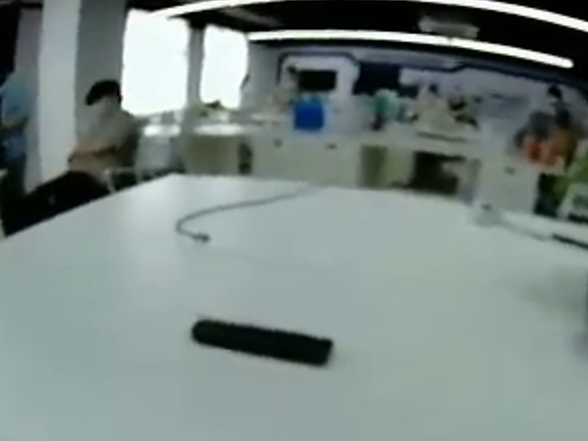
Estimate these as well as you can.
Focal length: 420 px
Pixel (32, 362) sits 38cm from the camera.
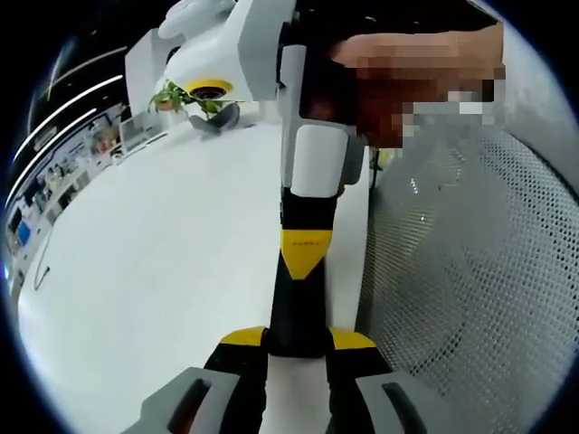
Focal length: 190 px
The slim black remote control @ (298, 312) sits 11cm from the camera.
